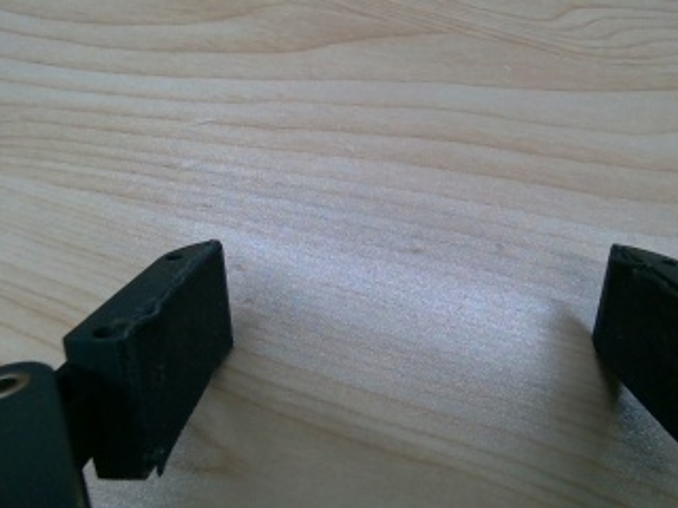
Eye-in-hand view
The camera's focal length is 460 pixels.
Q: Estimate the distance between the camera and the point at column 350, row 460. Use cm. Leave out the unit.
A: 9.0
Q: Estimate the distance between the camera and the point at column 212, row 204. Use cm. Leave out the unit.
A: 11.9
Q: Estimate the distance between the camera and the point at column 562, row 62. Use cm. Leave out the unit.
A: 13.5
